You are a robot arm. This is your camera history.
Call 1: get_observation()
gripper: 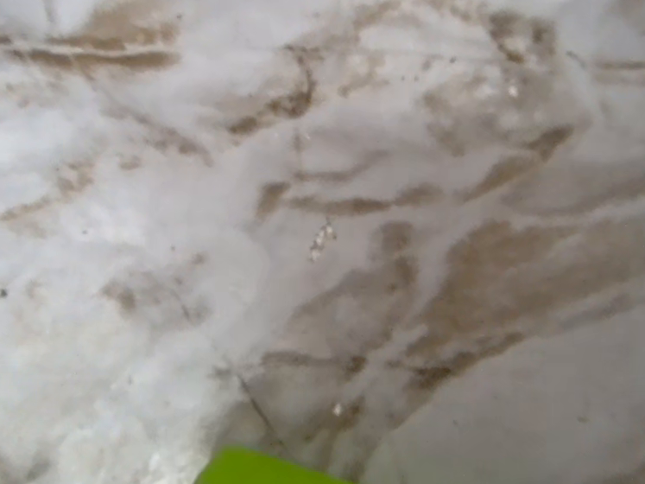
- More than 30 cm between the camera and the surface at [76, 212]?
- no
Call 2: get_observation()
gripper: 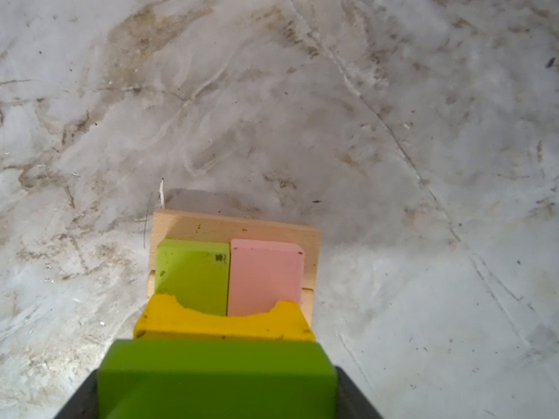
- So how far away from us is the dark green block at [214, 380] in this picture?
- 8.0 cm
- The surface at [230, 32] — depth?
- 15.0 cm
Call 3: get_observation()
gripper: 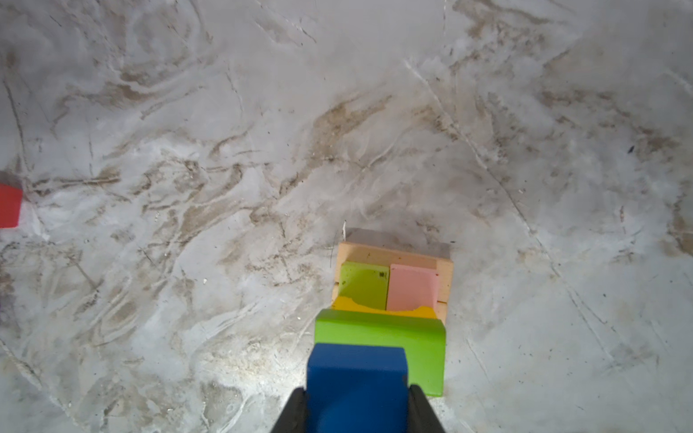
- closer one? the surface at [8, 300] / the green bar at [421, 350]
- the green bar at [421, 350]
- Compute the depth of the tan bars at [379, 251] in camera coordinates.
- 19.6 cm
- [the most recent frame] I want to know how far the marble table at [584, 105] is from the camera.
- 18.7 cm
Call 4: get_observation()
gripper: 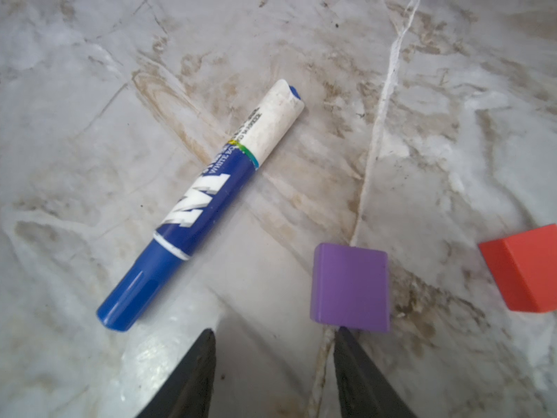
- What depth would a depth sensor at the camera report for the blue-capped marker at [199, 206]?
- 9.9 cm
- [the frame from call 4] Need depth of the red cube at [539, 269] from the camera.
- 10.2 cm
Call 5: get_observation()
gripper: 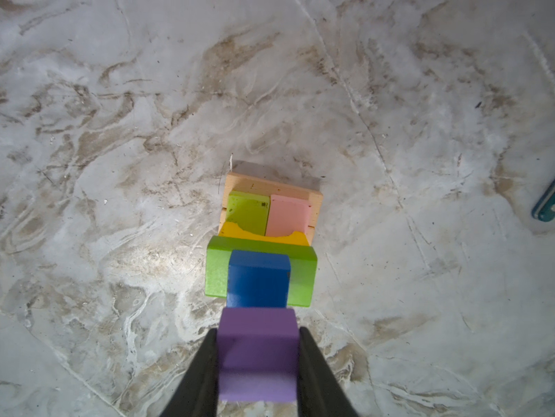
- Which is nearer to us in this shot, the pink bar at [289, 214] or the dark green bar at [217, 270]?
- the dark green bar
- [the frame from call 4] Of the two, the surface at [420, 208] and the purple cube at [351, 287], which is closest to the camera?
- the purple cube at [351, 287]
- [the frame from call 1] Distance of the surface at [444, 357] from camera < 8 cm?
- no
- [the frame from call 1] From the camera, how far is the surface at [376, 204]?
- 9.9 cm
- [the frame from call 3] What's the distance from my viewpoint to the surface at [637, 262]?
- 18.1 cm
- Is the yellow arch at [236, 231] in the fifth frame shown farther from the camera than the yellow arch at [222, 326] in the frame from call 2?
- yes
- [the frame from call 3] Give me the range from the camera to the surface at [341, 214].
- 21.1 cm
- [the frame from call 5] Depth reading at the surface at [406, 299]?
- 22.2 cm
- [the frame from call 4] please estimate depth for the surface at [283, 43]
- 15.4 cm
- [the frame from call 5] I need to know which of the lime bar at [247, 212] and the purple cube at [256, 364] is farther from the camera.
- the lime bar
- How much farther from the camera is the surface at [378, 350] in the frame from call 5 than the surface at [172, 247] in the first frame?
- 12.8 cm
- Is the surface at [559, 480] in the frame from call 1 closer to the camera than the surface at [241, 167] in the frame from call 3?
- yes
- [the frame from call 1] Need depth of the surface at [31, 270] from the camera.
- 11.5 cm
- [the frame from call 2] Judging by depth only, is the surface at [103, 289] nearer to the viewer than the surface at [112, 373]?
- no
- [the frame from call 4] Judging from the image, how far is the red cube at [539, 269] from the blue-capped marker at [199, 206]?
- 14.8 cm
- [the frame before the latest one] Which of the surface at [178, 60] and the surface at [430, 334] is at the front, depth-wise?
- the surface at [430, 334]
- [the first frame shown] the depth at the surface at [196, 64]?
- 10.4 cm
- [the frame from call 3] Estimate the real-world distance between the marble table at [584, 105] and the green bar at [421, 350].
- 17.8 cm
